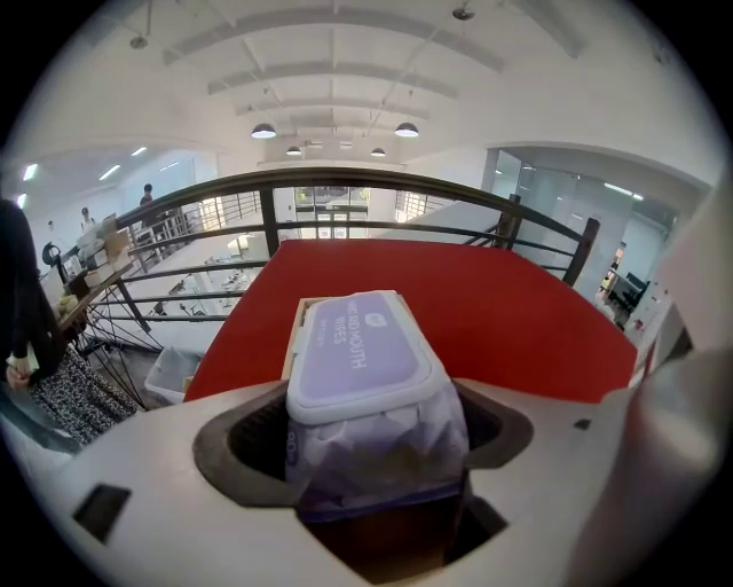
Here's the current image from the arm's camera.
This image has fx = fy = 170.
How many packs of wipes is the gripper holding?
Just one
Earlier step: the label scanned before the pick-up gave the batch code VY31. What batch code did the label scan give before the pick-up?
The label scan gave the batch code VY31.
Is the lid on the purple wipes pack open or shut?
It's shut
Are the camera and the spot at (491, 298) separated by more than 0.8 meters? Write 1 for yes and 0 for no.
0
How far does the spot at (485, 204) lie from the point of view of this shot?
0.79 meters.
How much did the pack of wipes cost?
Can't tell from the photo
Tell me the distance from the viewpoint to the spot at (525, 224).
3.28 meters.
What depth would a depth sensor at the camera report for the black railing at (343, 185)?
0.65 meters.
